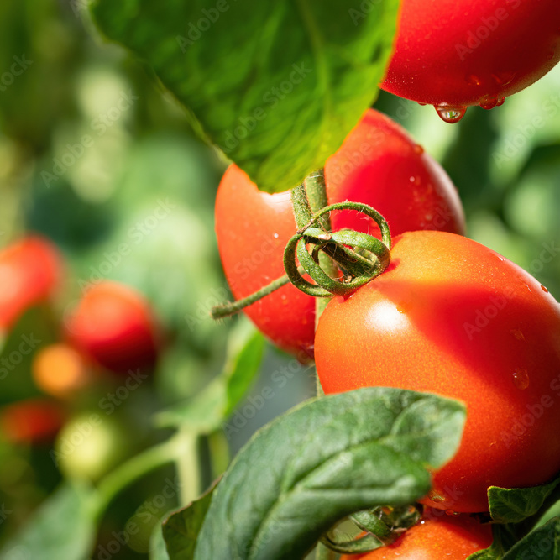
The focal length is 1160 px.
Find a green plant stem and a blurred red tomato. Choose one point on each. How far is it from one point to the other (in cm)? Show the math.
Green plant stem: pixel (153, 463), depth ≈ 33.8 cm
Blurred red tomato: pixel (13, 282), depth ≈ 49.0 cm
Offset across the image ≈ 9.6 cm
Depth offset = 49.0 - 33.8 = 15.2 cm
Total distance = √(offset across the image² + depth offset²) = √(9.6² + 15.2²) = 18.0 cm
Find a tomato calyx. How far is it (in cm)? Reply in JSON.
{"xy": [326, 250], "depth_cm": 20.9}
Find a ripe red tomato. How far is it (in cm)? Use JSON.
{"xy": [467, 360], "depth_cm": 20.3}
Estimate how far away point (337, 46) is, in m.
0.19
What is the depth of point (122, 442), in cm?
47.5
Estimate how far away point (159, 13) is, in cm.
17.9
